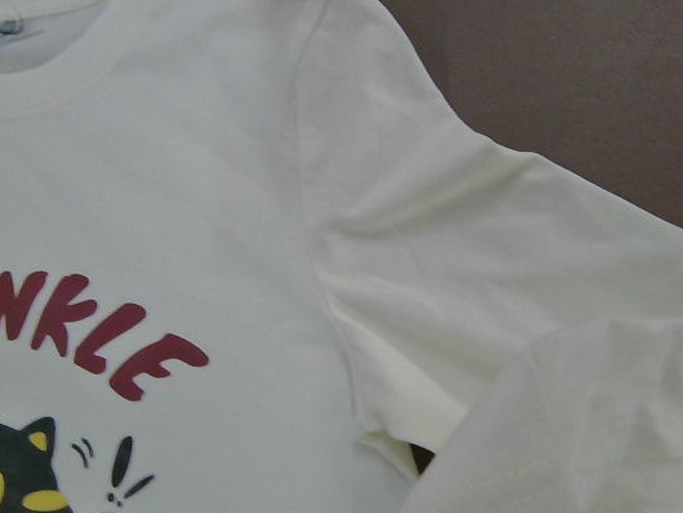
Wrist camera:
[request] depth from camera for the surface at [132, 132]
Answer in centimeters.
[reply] 33.4
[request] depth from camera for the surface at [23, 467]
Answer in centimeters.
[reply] 32.4
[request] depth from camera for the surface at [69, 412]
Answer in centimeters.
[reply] 32.3
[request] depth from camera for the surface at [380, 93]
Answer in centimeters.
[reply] 30.2
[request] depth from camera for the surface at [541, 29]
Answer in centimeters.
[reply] 29.4
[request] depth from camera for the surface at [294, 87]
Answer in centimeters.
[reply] 31.5
